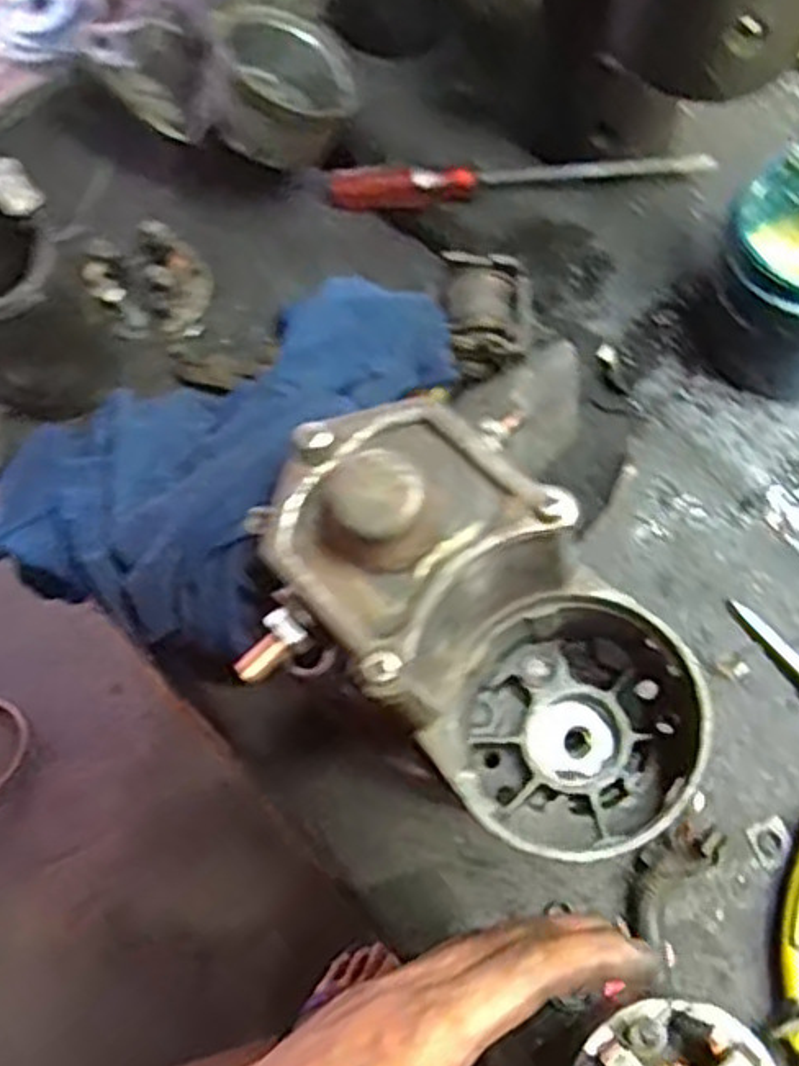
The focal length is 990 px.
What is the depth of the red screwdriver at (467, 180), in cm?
60.7
